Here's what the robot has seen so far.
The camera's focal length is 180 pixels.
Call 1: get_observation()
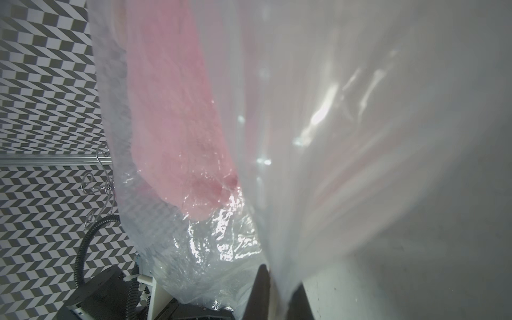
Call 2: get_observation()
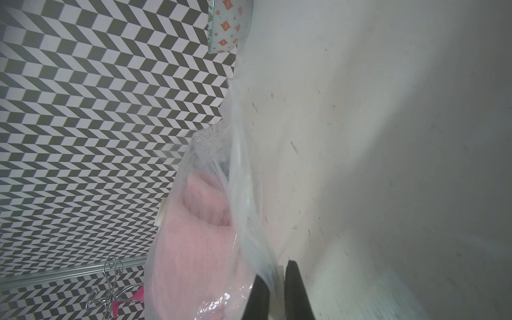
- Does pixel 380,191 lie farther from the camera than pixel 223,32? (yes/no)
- No.
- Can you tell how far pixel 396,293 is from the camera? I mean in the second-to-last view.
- 72 mm.
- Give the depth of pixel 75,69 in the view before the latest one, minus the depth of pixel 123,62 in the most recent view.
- 64 mm.
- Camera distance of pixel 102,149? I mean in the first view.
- 726 mm.
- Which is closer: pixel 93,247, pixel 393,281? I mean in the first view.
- Pixel 393,281.
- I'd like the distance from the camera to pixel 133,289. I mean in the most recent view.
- 735 mm.
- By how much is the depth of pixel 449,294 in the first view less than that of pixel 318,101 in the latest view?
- 69 mm.
